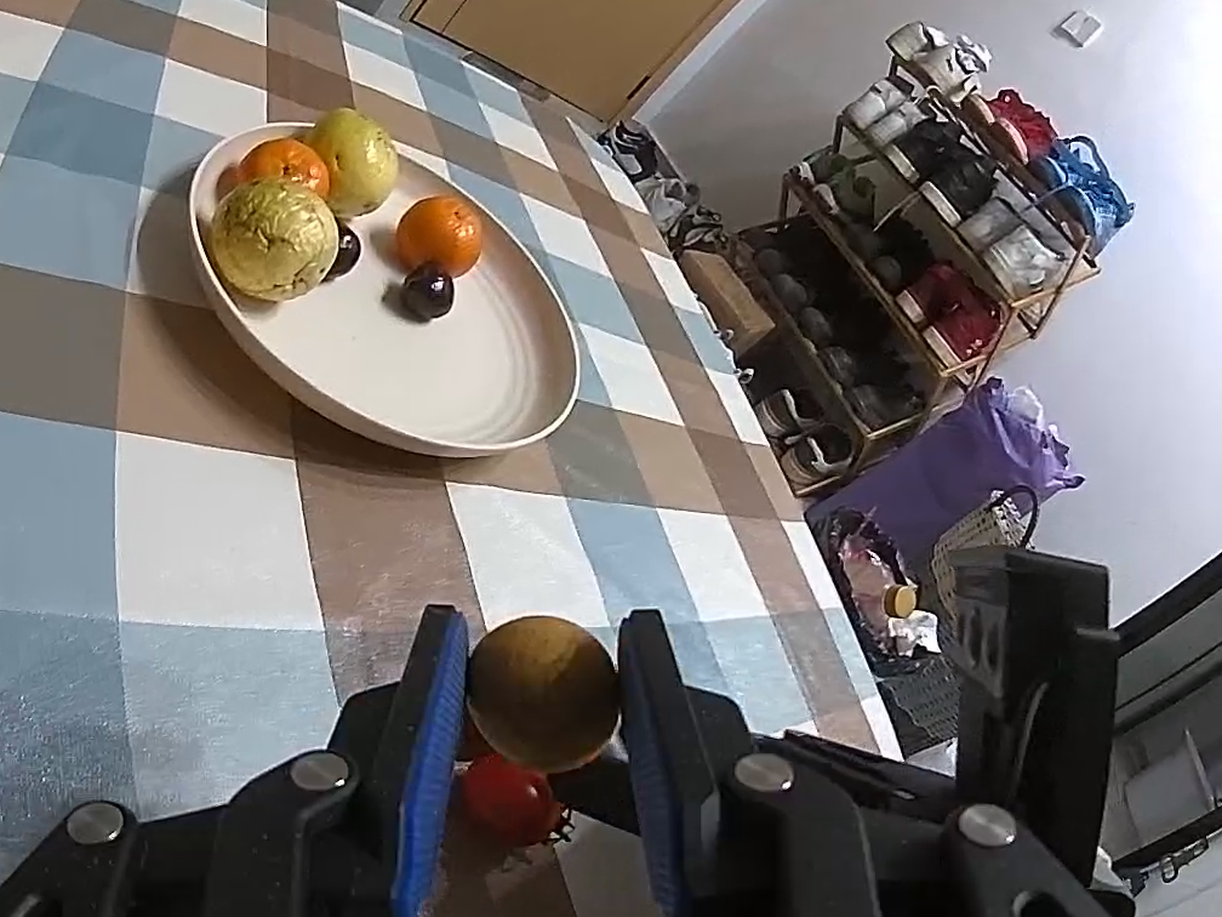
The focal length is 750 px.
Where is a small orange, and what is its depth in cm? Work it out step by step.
Location: (441, 232)
Opposite edges: (398, 227), (482, 240)
Span in the image = √((482 − 398)² + (240 − 227)²) = 85 px
Physical span ≈ 4.7 cm
Distance from the camera = focal length × physical span ÷ span in the image = 750 × 4.7 ÷ 85 = 41.5 cm
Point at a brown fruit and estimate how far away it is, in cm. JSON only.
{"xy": [543, 691], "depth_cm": 11.5}
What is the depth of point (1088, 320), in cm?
160.4
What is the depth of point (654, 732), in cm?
8.9
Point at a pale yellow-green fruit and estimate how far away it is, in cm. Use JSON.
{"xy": [273, 232], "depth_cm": 28.5}
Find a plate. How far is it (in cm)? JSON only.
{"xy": [483, 380], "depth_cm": 38.9}
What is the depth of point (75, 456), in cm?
22.2
